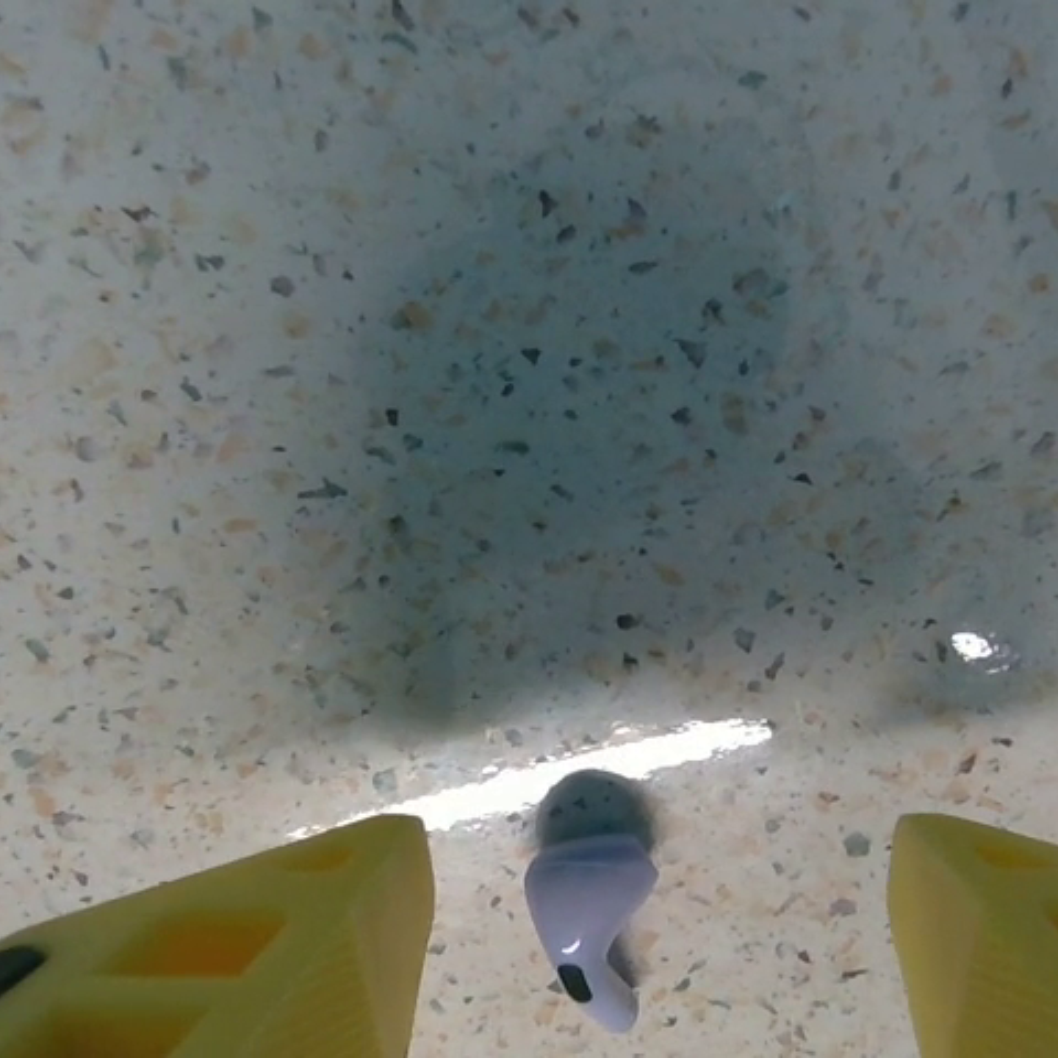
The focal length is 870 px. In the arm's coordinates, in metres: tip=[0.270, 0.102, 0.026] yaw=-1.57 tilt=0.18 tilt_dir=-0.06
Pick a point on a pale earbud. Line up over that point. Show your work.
Pale earbud: pixel (587, 882)
Spot straight below the gripper: (657, 774)
Offset right in the image ~ -0.008 m
Offset up in the image ~ -0.009 m
Image right, in the arm's axes = (cos(yaw), sin(yaw)) = (cos(-1.57), sin(-1.57)) = (0.001, -1.000)
Image up, in the arm's axes = (-sin(yaw), cos(yaw)) = (1.000, 0.001)
Move = offset right * image right + offset up * image up = -0.008 * (0.001, -1.000) + (-0.009) * (1.000, 0.001) = (-0.009, 0.008) m
Goal = tip + move = (0.270, 0.102) + (-0.009, 0.008) = (0.261, 0.110) m
Distance to move = sqrt((-0.009)**2 + 0.008**2) = 0.012 m
Already lined up (within 0.02 m)? 0.012 < 0.02, so yes
